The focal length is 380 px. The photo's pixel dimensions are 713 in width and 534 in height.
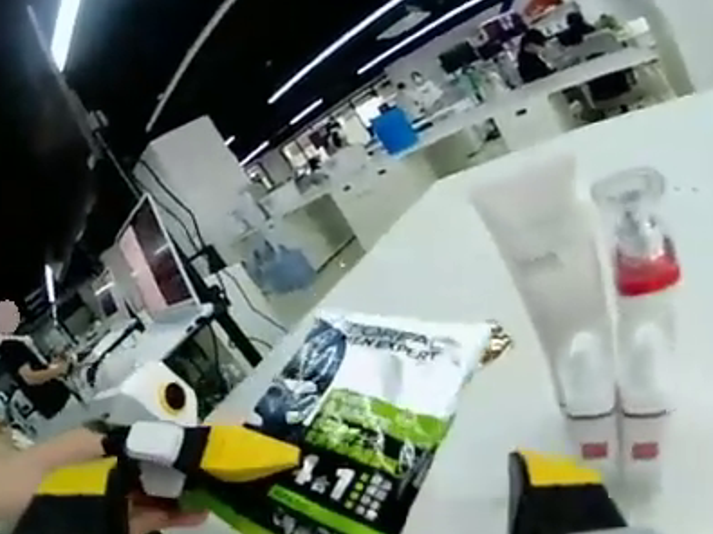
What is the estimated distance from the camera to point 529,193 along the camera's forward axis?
168 millimetres

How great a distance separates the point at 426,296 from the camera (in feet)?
1.788

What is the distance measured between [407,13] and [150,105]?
360.3 cm

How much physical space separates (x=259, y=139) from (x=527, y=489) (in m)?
5.927

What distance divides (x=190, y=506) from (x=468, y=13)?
5.843 meters

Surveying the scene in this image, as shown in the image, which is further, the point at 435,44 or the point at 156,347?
the point at 435,44

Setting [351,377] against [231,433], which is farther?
[351,377]

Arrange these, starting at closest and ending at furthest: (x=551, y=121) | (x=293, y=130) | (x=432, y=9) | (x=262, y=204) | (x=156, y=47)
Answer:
(x=551, y=121) < (x=156, y=47) < (x=262, y=204) < (x=432, y=9) < (x=293, y=130)

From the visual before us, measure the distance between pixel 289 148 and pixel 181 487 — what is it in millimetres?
5684

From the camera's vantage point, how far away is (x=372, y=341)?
20.7 cm

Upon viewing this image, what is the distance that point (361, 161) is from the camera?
3.208 m

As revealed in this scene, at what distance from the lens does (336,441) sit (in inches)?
6.64

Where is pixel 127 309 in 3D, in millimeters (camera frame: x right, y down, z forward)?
(-919, 161, 1322)

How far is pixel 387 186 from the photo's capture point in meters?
2.868

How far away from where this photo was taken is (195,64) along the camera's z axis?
135.09 inches

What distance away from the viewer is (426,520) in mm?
222

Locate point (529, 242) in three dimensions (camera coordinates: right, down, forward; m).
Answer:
(0.088, -0.013, 0.177)

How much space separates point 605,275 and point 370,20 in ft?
16.850

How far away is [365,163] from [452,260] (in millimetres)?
2727

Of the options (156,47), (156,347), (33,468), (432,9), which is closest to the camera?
(33,468)

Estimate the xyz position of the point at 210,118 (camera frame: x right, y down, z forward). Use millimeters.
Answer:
(-1951, -2089, 4660)

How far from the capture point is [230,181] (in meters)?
4.526

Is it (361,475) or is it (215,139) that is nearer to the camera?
(361,475)
